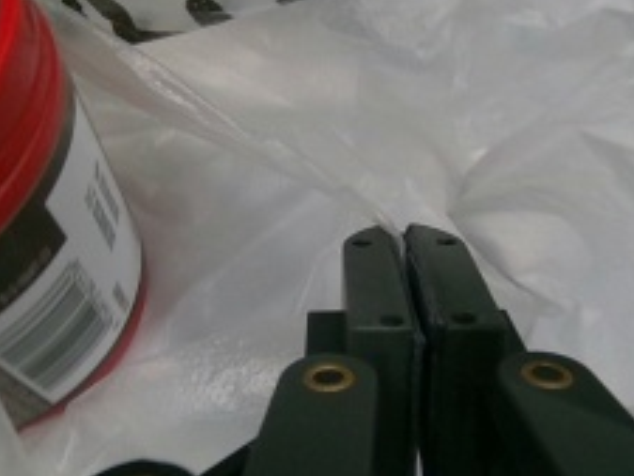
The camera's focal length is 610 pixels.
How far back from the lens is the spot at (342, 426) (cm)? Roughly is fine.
Approx. 6 cm.
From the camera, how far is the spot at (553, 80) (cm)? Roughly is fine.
Approx. 19 cm.
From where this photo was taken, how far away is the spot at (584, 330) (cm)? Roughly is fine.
Approx. 14 cm.
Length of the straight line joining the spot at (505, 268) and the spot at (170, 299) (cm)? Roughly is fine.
Approx. 8 cm.
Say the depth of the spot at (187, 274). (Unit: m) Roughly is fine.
Approx. 0.14 m.
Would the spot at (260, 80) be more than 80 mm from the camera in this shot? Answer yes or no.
Yes.
